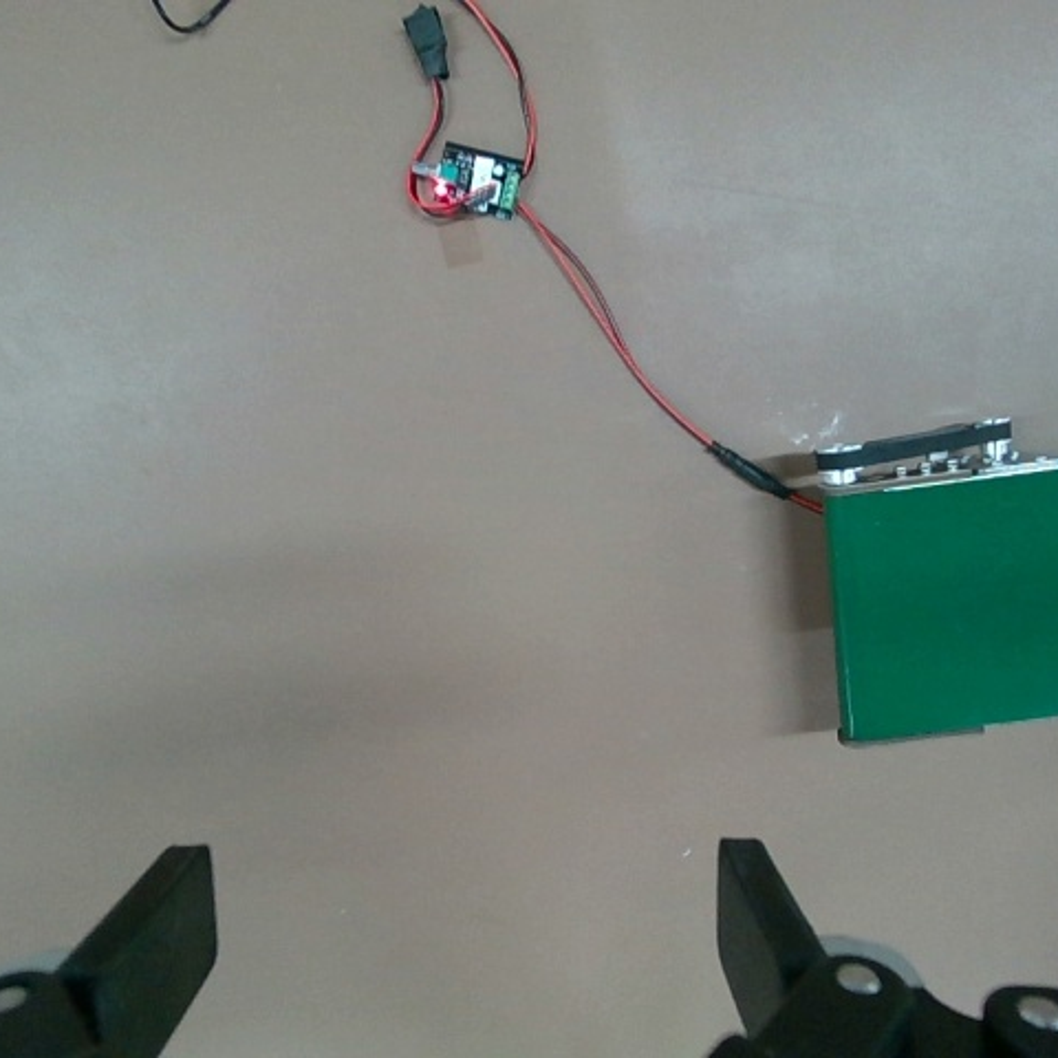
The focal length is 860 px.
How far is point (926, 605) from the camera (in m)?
0.490
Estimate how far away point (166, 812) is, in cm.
60.3
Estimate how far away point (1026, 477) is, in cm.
47.5
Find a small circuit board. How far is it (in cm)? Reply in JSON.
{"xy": [481, 175], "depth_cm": 50.7}
